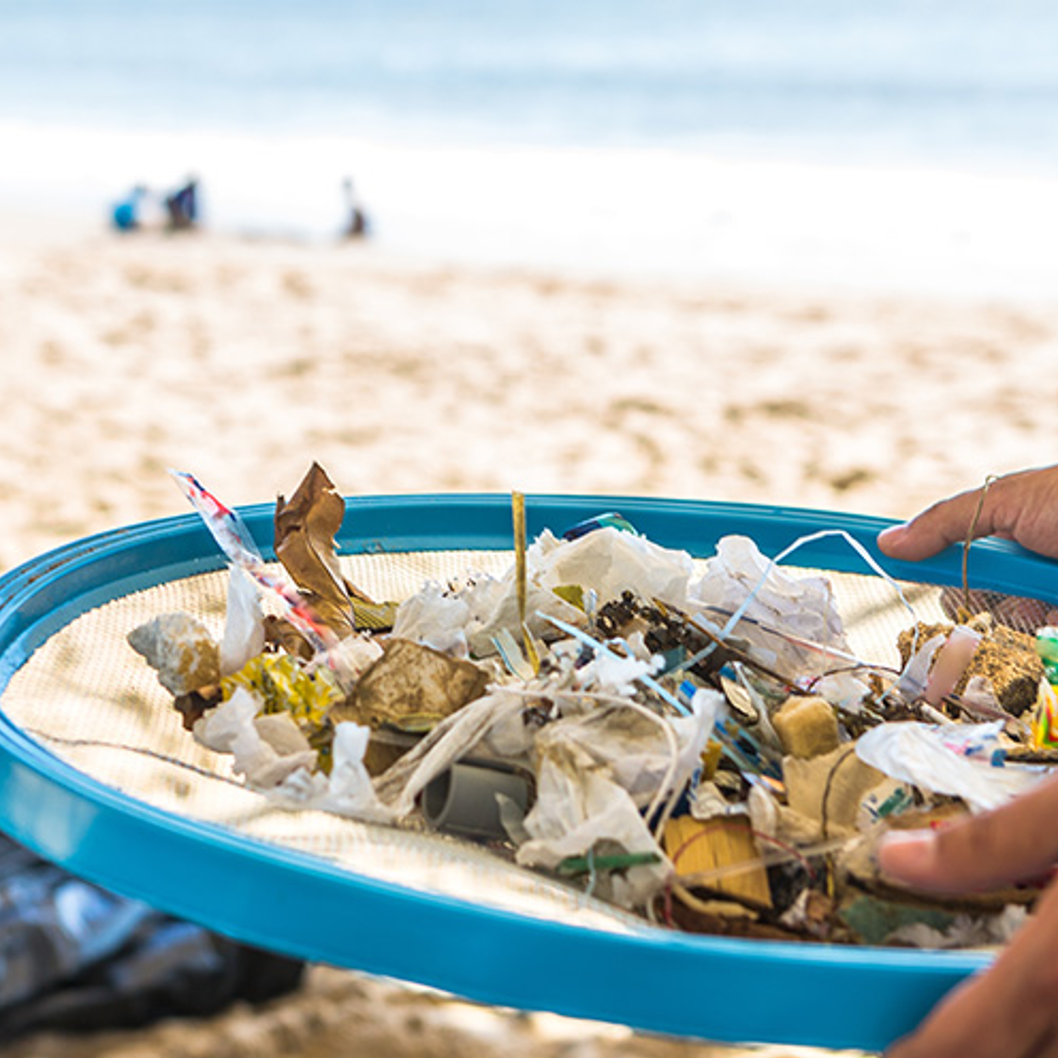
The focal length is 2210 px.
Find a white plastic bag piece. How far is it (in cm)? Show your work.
Position in the image: (943, 762)
Edge pixels: (860, 736), (1035, 786)
Size in the image = √((1035 - 860)² + (786 - 736)²) = 182 px
Real size ≈ 6.0 cm
Depth = focal length · real size / size in the image = 2210 · 6.0 / 182 = 72.9 cm
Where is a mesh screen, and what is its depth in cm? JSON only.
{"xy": [203, 786], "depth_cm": 74.4}
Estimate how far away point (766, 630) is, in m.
0.866
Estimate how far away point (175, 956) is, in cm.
125.9
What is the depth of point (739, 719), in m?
0.794
